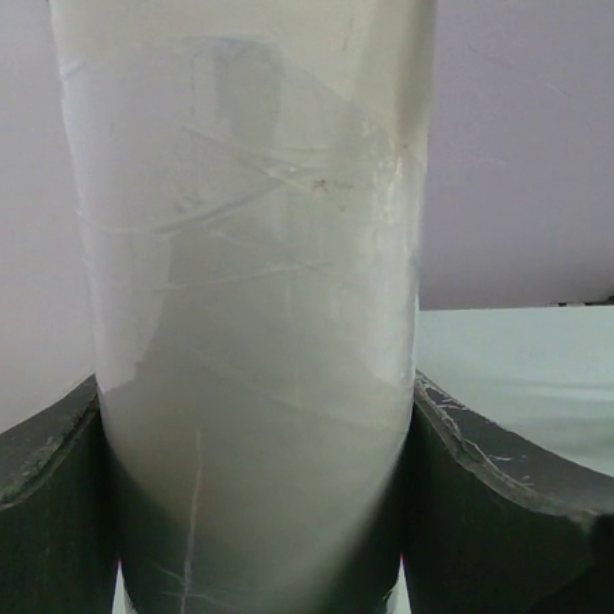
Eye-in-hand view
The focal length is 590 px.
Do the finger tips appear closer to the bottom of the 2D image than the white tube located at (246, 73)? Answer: yes
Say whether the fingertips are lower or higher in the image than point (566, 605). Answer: higher
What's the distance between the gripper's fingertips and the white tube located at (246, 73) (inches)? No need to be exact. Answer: 3 in
